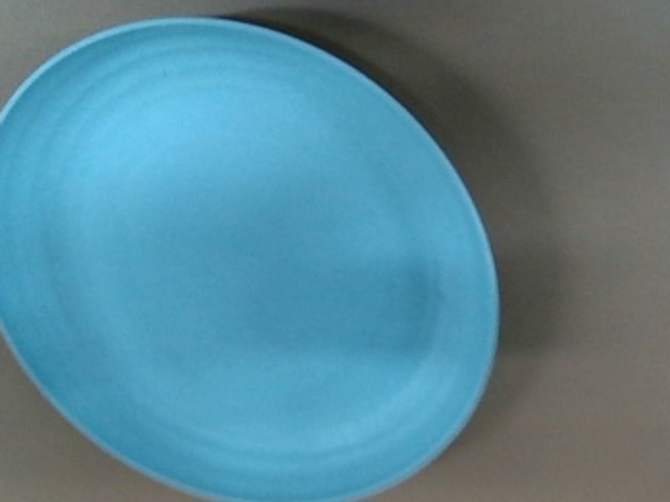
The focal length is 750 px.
Operator: How wide must the gripper open to fit around the light blue plate at 233,256?
Robot: Approx. 207 millimeters.
Operator: At what distance from the camera does the light blue plate at 233,256 appear?
Robot: Approx. 297 millimeters.
